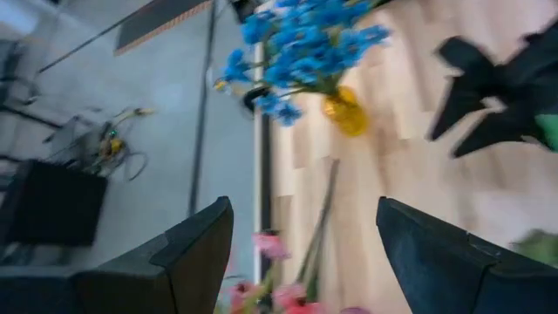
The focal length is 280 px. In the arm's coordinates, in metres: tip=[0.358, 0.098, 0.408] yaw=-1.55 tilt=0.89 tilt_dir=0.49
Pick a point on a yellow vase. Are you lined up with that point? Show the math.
Yellow vase: at (343, 110)
Where the gripper would land if it went straight down: (420, 265)
Offset right in the picture ≈ -0.067 m
Offset up in the picture ≈ 0.255 m
Picture right, in the arm's axes = (cos(yaw), sin(yaw)) = (cos(-1.55), sin(-1.55)) = (0.021, -1.000)
Picture up, in the arm's axes = (-sin(yaw), cos(yaw)) = (1.000, 0.021)
Move = offset right · picture right + offset up · picture up = -0.067 · (0.021, -1.000) + 0.255 · (1.000, 0.021) = (0.254, 0.072) m
New position = tip + move = (0.358, 0.098) + (0.254, 0.072) = (0.612, 0.170) m
Length of the move = √(0.254² + 0.072²) = 0.264 m
Lined up (within 0.02 m)? 0.264 ≥ 0.02, so no
